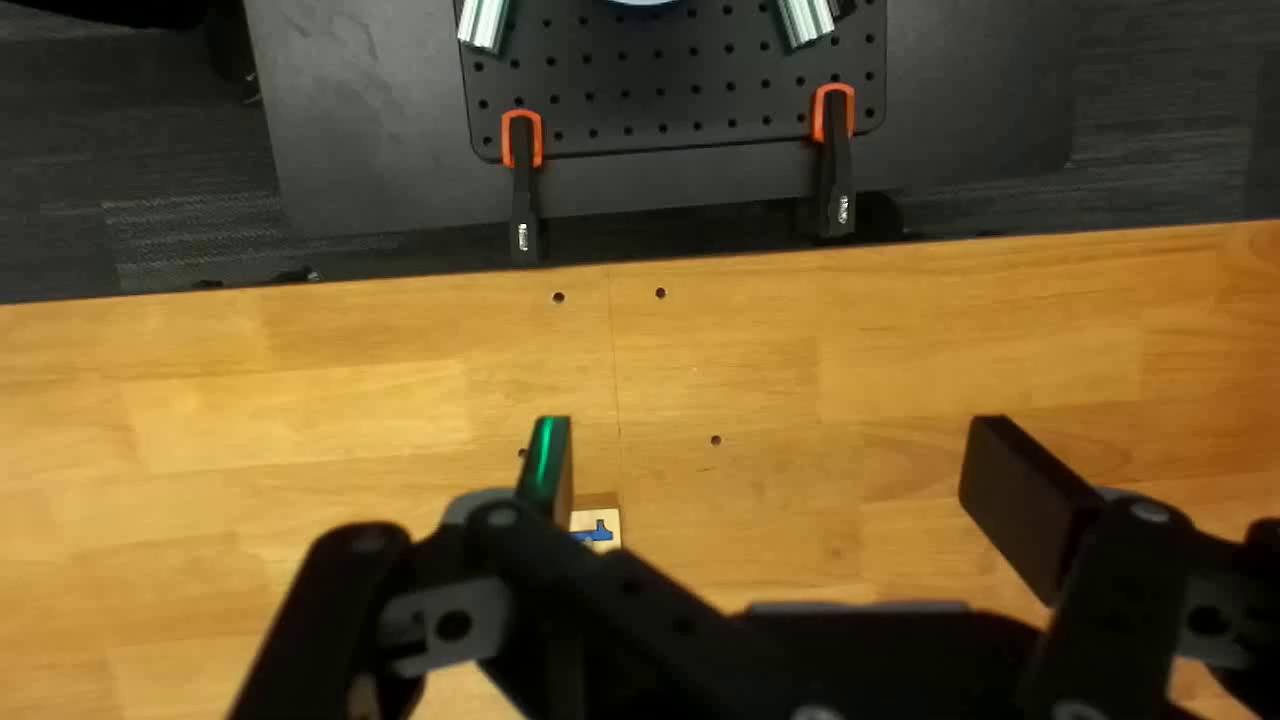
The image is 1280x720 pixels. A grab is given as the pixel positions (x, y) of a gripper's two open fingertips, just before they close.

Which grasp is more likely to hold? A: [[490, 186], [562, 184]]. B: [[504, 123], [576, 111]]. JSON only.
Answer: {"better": "A", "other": "off_balance"}

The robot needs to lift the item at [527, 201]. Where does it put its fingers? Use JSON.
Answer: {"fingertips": [[503, 189], [550, 191]]}

